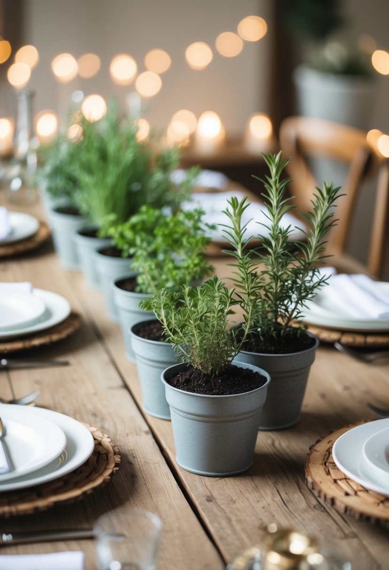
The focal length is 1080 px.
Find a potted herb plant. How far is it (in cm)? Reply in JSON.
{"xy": [279, 291], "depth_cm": 130.4}
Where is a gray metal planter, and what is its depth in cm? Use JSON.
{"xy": [214, 426], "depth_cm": 118.2}
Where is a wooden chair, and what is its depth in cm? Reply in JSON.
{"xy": [359, 169], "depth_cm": 246.5}
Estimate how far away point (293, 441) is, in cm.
129.9
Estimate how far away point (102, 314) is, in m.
1.728
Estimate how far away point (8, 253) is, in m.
2.006
